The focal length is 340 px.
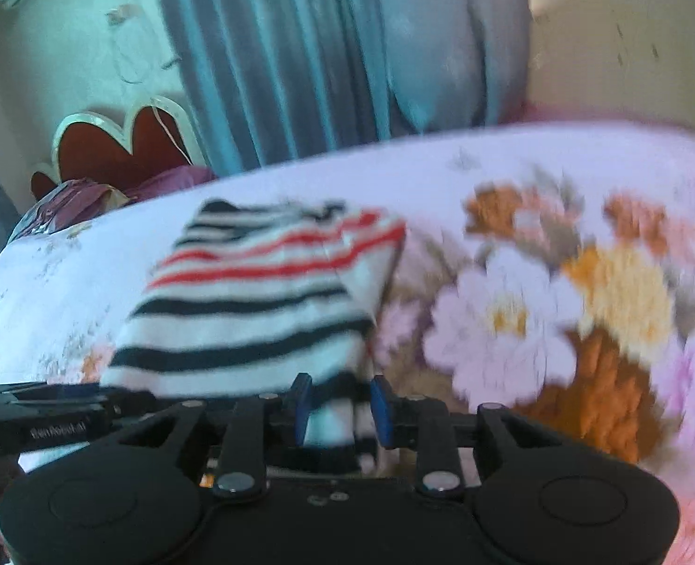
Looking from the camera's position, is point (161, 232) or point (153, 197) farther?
point (153, 197)

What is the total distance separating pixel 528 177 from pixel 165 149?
172.7 centimetres

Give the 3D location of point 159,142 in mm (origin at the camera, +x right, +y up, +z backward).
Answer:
(-957, 734, -1500)

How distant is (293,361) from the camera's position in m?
0.196

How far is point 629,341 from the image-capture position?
0.616ft

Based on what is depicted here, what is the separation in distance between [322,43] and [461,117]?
64.9cm

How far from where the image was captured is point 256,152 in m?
1.526

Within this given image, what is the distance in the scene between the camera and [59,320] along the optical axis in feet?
1.214

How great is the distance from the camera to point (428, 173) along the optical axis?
16.48 inches

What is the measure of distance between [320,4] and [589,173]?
4.277 feet

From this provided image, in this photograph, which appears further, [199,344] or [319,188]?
[319,188]

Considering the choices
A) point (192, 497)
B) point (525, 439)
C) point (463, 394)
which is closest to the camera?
point (192, 497)

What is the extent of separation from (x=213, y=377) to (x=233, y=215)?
9.06 inches

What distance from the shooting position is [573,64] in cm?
110.7

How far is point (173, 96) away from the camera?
1377 mm

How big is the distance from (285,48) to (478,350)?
4.815ft

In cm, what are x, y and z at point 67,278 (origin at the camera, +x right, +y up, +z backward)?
(-47.4, 1.3, -45.2)

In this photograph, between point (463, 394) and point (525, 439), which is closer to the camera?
point (525, 439)

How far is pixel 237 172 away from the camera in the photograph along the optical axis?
1.574 m

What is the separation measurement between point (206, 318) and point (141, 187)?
5.783 ft

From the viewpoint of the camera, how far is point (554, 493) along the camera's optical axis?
0.046m

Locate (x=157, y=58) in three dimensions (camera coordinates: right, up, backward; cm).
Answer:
(-90.8, 110.7, -124.8)

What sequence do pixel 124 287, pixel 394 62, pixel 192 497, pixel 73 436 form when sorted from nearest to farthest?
pixel 192 497, pixel 73 436, pixel 124 287, pixel 394 62
